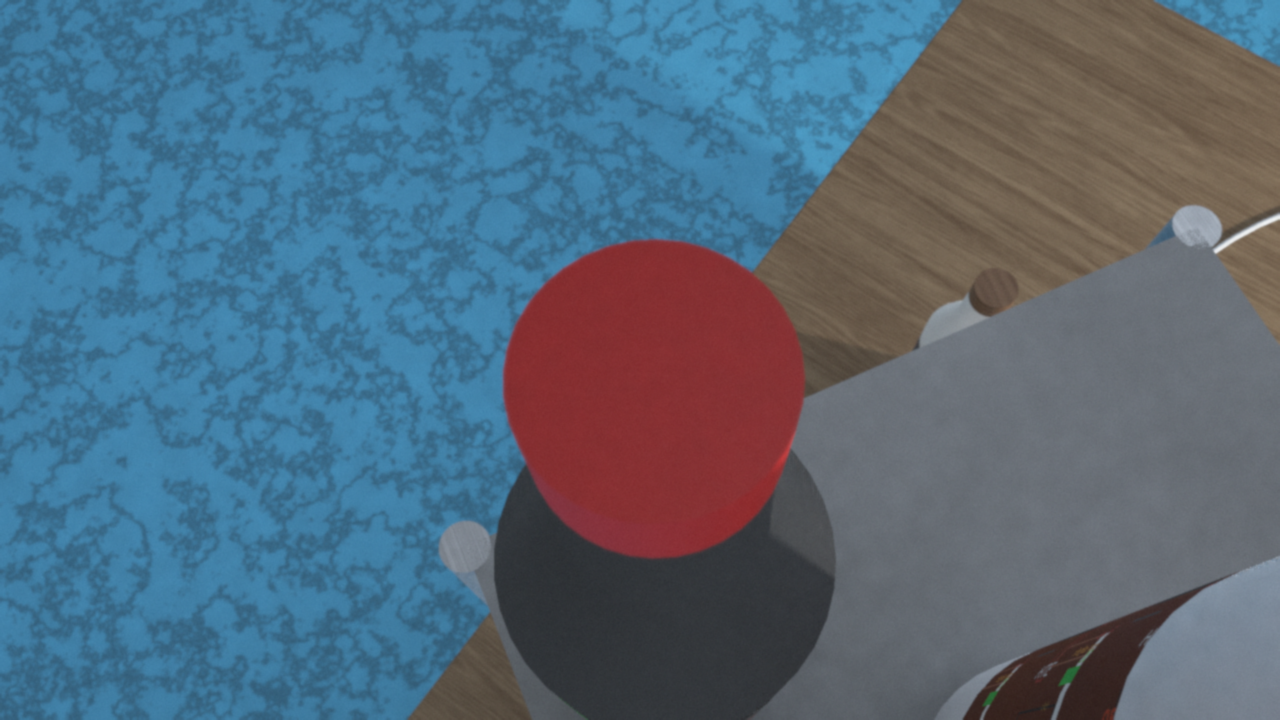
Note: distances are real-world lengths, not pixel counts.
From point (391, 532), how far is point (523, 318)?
6.030 ft

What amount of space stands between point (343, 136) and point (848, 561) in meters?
1.98

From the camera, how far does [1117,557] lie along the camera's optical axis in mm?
335

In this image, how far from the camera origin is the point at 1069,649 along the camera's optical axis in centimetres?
23.0

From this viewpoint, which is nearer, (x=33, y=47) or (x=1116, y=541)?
(x=1116, y=541)

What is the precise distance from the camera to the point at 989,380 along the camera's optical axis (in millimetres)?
355

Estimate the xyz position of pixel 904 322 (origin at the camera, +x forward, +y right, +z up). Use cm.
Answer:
(102.7, 23.7, 3.4)

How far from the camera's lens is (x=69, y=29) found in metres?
2.26

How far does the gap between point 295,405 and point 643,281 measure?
76.70 inches

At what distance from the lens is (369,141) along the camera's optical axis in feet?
7.06

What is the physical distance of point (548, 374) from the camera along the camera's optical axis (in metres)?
0.11

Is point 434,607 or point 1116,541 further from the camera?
point 434,607

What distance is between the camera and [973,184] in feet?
3.52

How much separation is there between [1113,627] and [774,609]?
0.267 feet

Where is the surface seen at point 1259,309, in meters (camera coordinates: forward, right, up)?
(1.020, 0.553, 0.045)

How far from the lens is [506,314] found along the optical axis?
2.02m

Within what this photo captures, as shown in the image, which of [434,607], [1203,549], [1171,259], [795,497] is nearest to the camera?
[795,497]
